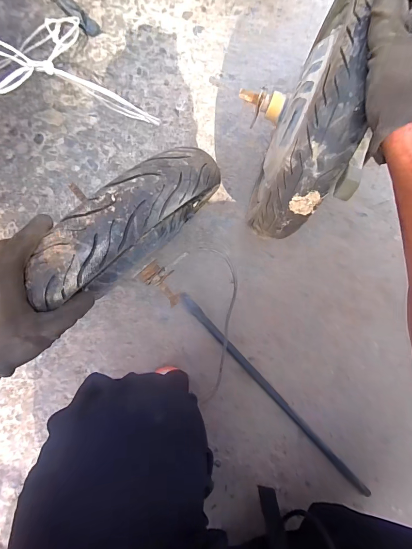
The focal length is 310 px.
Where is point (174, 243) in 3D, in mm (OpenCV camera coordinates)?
(-63, -62, 622)

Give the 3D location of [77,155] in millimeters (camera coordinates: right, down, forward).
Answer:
(-265, -245, 634)

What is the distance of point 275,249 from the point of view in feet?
2.052

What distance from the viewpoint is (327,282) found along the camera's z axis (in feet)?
2.103

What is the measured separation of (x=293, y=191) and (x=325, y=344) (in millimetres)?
414

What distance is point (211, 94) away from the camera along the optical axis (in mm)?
632

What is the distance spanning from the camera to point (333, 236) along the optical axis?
2.091 feet

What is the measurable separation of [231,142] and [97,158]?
0.909 ft

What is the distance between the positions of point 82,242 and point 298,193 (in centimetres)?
23.3

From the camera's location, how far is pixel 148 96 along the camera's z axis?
630mm

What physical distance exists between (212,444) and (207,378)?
12.7cm

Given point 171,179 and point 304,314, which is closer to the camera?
point 171,179

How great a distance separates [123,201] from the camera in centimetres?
28.8

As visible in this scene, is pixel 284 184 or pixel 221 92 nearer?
pixel 284 184

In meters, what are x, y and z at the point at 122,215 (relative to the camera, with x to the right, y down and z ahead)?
(-0.078, -0.055, 0.287)

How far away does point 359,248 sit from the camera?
640mm

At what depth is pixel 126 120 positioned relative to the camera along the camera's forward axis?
0.631 meters

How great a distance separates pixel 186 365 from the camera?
64.2 cm

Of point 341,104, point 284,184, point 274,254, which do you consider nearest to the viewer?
point 341,104

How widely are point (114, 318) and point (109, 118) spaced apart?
0.410 metres

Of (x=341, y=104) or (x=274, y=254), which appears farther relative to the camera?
(x=274, y=254)

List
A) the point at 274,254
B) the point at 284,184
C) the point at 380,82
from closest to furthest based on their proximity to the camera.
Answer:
1. the point at 380,82
2. the point at 284,184
3. the point at 274,254

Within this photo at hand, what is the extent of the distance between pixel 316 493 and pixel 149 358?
0.444m
